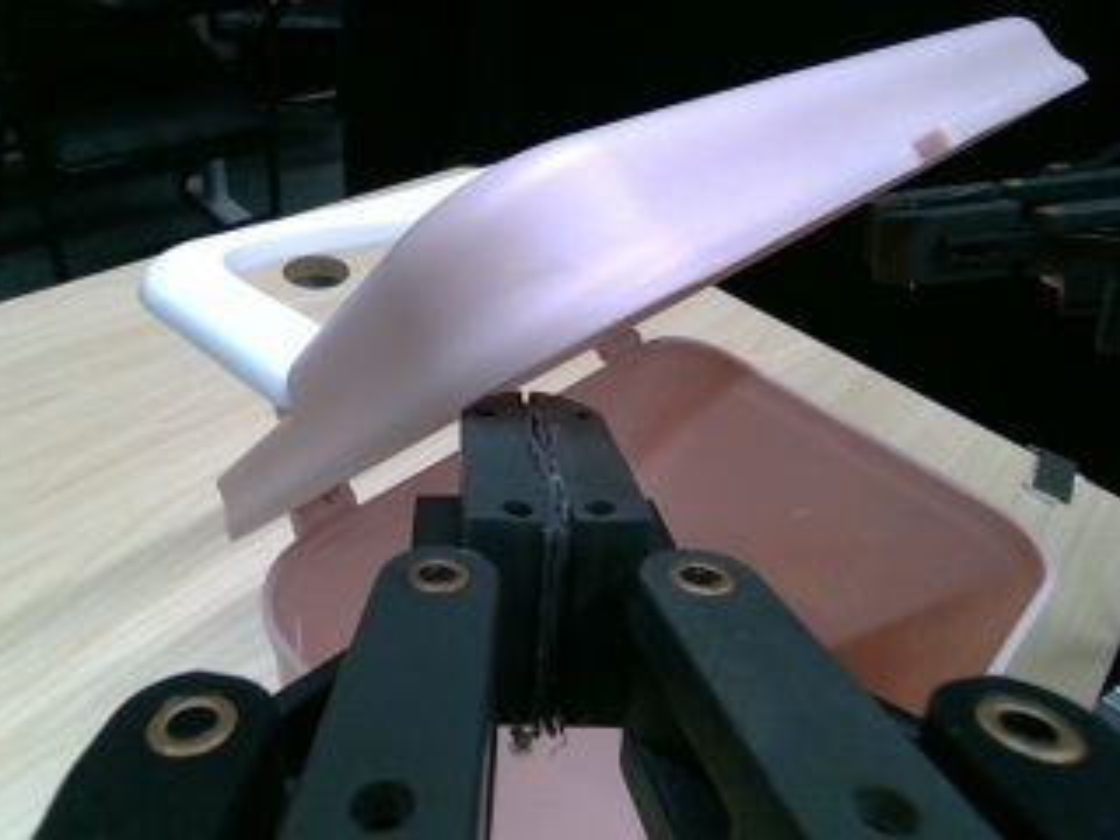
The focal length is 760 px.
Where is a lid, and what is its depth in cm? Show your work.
Pixel: (614, 218)
Opposite edges: (568, 137), (659, 307)
Size in pixels = √((659 − 568)² + (307 − 137)²) = 193 px
Real size ≈ 2.4 cm
Distance from the camera = focal length × real size ÷ size in pixels = 760 × 2.4 ÷ 193 = 9.5 cm
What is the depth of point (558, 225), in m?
0.092
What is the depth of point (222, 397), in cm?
45.2
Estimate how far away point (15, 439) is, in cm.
41.1
